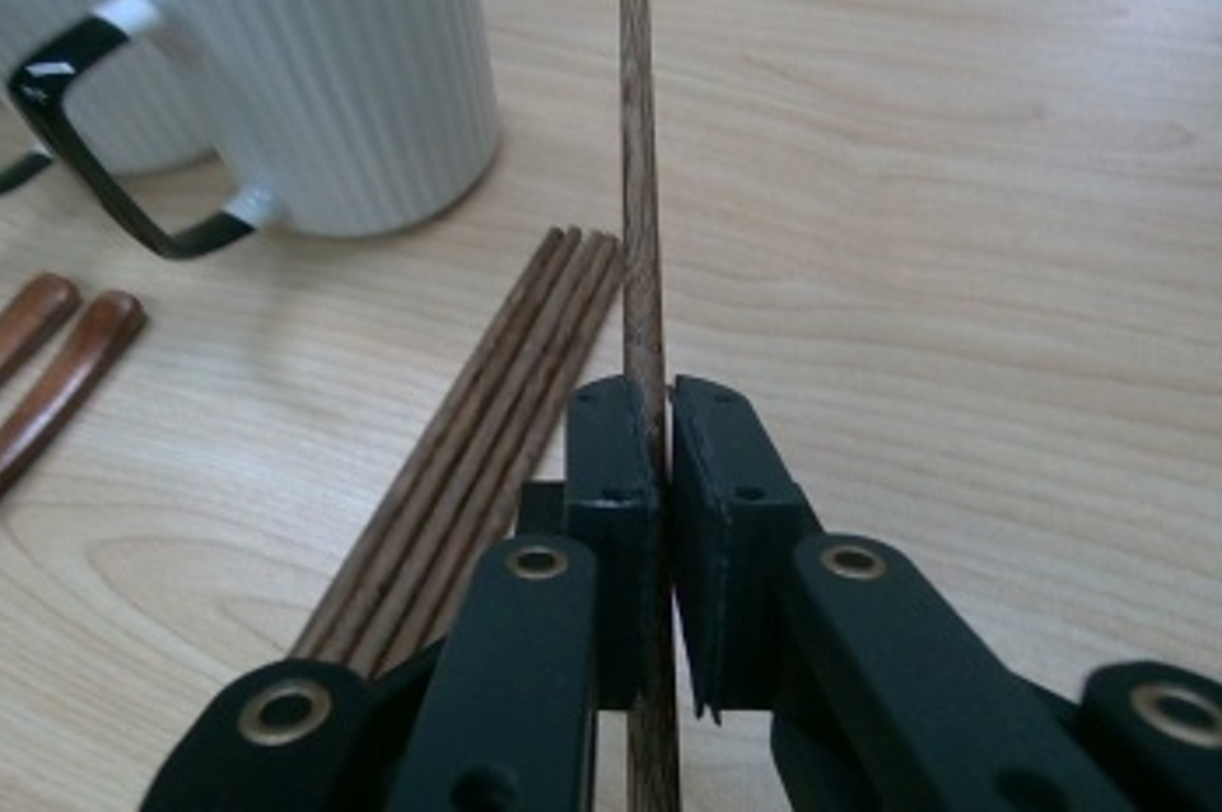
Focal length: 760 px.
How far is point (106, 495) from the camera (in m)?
0.192
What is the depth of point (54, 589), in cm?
17.9
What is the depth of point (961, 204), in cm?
22.5
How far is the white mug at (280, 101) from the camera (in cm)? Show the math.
Physical size ≈ 11.2 cm
Edge pixels: (41, 131), (489, 76)
Size in the image = √((489 − 41)² + (131 − 76)²) = 451 px
Depth = focal length × physical size ÷ size in the image = 760 × 11.2 ÷ 451 = 18.9 cm
